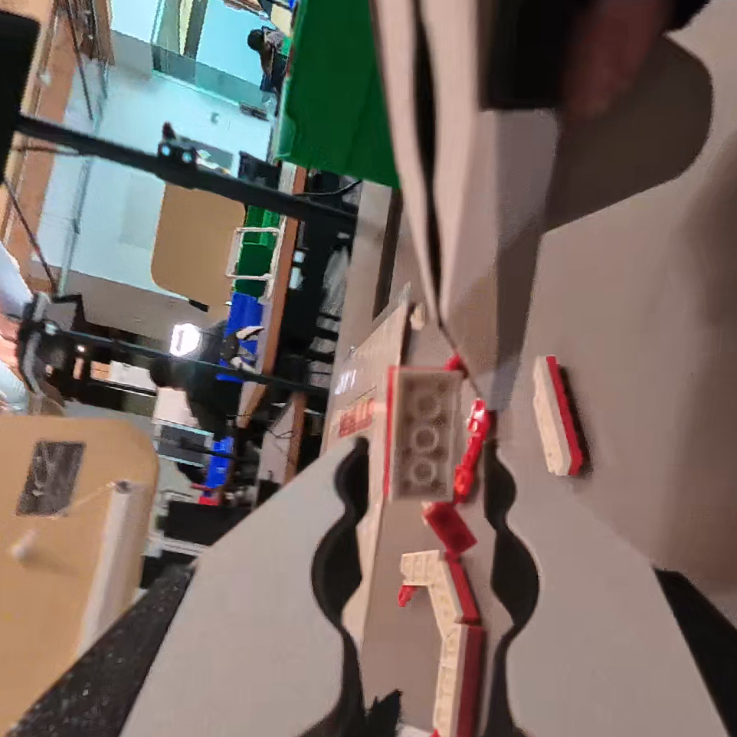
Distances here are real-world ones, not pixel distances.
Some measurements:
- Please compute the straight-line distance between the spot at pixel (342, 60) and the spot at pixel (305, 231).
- 151.7 centimeters.
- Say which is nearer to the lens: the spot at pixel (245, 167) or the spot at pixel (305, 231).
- The spot at pixel (305, 231).
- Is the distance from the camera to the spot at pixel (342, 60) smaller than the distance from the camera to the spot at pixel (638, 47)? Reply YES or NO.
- NO.
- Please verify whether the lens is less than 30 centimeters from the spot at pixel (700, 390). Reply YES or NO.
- YES.
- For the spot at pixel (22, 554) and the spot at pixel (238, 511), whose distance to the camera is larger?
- The spot at pixel (238, 511).
